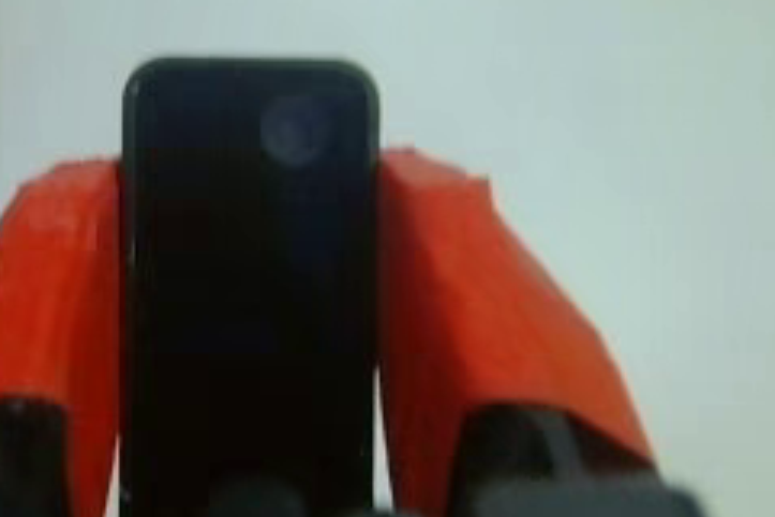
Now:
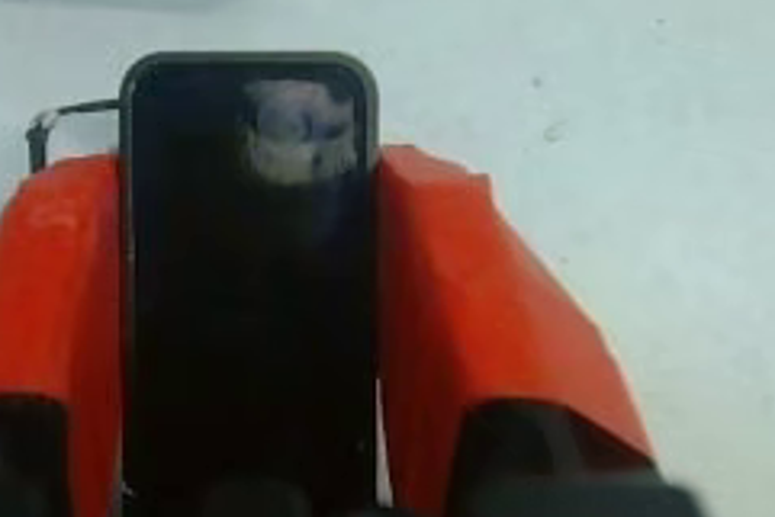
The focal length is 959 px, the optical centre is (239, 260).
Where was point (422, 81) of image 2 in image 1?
hidden
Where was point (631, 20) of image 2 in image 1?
hidden
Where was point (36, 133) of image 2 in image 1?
out of view
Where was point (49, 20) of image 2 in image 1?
out of view
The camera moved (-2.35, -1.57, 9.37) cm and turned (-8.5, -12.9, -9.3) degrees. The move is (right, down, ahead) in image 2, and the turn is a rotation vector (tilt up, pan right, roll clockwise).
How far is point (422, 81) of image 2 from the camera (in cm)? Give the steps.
Same point in image 1: hidden, so can't triangulate
Estimated depth ≈ 16.9 cm
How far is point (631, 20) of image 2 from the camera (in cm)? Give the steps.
Same point in image 1: hidden, so can't triangulate
Estimated depth ≈ 17.4 cm
